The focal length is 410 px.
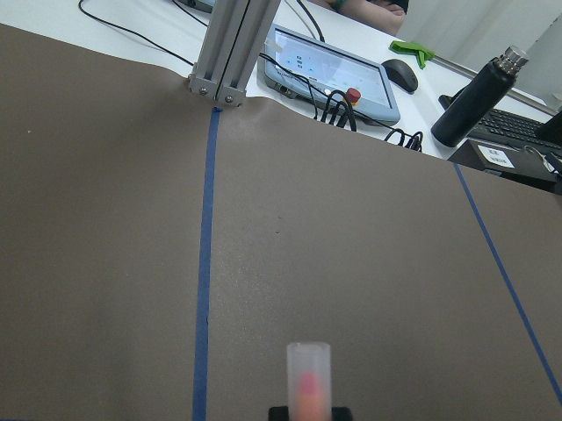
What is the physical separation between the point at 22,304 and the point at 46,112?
0.203 meters

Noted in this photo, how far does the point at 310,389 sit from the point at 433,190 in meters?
0.493

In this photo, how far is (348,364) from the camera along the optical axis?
36.0 centimetres

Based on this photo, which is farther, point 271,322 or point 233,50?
point 233,50

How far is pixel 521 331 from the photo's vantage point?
47.9 centimetres

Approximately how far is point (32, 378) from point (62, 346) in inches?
1.03

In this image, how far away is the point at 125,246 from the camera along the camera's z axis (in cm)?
34.5

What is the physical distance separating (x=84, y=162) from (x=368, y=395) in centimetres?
33.0

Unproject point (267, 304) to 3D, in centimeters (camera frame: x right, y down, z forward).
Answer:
(-1.2, 8.3, 36.4)

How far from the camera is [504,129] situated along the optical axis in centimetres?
105.8

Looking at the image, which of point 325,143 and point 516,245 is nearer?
point 325,143

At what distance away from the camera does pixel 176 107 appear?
47.6cm

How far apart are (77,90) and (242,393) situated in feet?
1.142

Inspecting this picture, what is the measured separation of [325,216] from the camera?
46.5 cm

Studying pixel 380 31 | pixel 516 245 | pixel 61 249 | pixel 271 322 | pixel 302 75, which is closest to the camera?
pixel 61 249

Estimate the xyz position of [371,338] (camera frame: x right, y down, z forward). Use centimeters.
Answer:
(8.6, 12.1, 38.7)

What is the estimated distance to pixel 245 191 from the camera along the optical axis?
0.438 metres

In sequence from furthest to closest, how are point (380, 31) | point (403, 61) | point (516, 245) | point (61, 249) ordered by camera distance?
1. point (380, 31)
2. point (403, 61)
3. point (516, 245)
4. point (61, 249)

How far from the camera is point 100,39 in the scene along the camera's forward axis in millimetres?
674

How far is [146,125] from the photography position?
0.440m

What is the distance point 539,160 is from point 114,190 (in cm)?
91.0

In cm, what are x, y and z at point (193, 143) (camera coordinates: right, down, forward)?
(-9.7, -7.7, 45.2)

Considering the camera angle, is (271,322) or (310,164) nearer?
(271,322)
